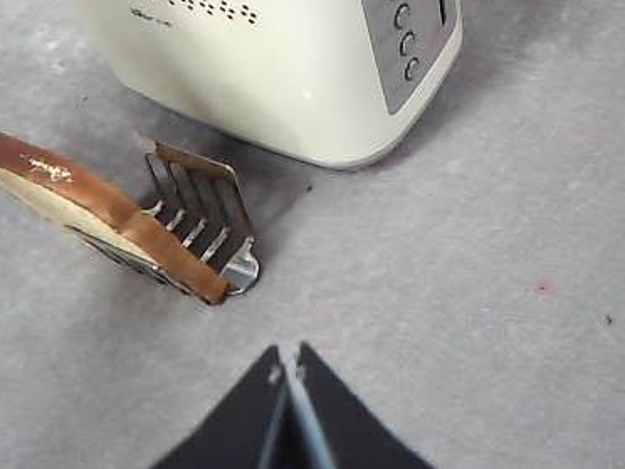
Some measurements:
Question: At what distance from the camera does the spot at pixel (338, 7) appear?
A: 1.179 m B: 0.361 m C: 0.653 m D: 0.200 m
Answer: B: 0.361 m

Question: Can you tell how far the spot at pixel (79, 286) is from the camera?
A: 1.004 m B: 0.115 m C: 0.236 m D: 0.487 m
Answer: D: 0.487 m

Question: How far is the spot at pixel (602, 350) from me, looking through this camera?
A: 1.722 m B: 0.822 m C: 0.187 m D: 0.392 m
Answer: D: 0.392 m

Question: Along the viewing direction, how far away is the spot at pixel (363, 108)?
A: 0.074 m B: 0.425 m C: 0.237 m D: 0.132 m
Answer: B: 0.425 m

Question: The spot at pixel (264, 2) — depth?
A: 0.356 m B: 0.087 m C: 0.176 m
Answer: A: 0.356 m

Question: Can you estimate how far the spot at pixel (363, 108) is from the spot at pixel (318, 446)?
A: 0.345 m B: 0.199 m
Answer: A: 0.345 m

